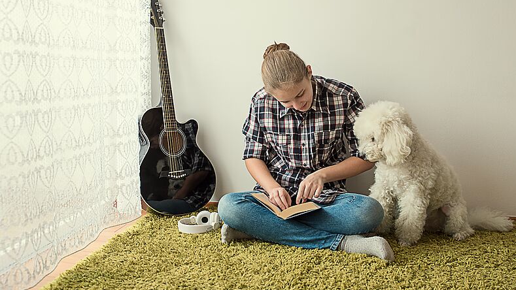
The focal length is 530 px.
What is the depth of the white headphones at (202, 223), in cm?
232.8
